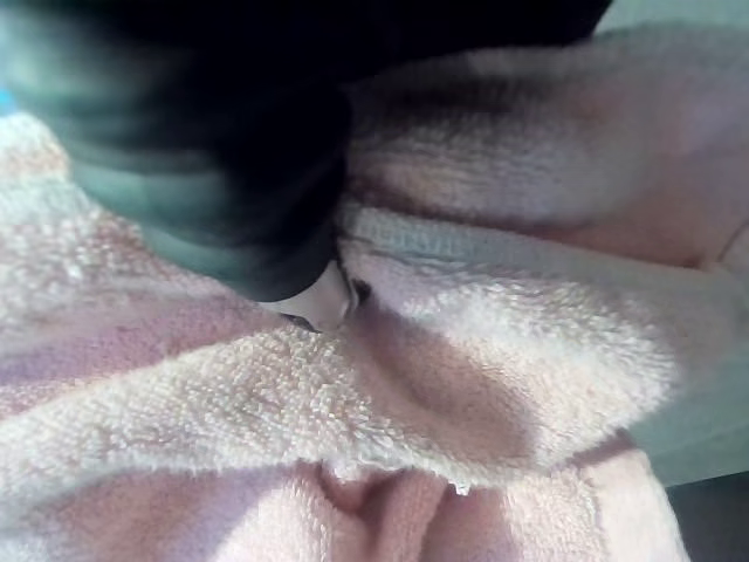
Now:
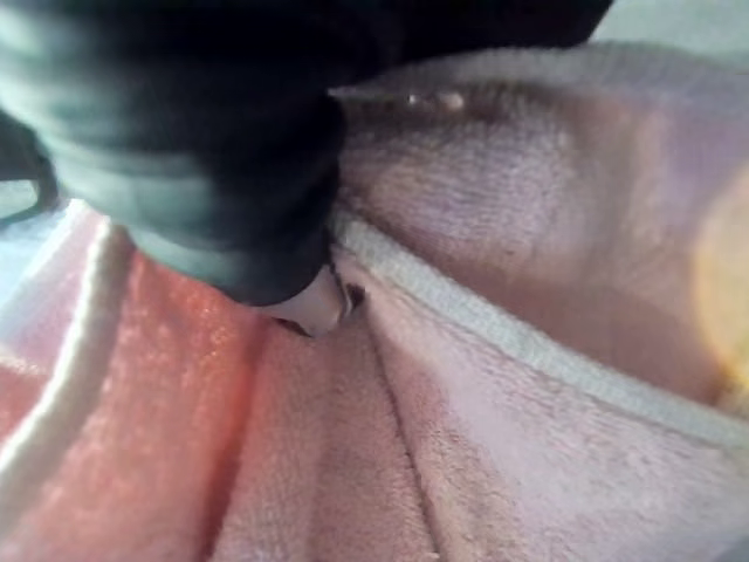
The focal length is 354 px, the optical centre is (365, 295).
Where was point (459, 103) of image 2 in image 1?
moved
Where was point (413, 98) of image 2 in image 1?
moved
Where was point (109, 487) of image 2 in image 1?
out of view
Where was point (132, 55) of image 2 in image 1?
on the gripper
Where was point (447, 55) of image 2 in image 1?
on the gripper
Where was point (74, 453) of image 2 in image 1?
out of view
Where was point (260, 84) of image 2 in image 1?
on the gripper
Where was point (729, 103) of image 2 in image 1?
out of view
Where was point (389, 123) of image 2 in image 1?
moved
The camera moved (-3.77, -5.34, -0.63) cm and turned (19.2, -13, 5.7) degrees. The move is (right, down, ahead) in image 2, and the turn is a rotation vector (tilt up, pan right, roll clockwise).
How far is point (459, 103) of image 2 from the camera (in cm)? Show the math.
Match in image 1: it moved, so can't triangulate
Depth by eye ≈ 8.7 cm
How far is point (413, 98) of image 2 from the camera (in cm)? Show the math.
Match in image 1: it moved, so can't triangulate
Depth by eye ≈ 8.6 cm
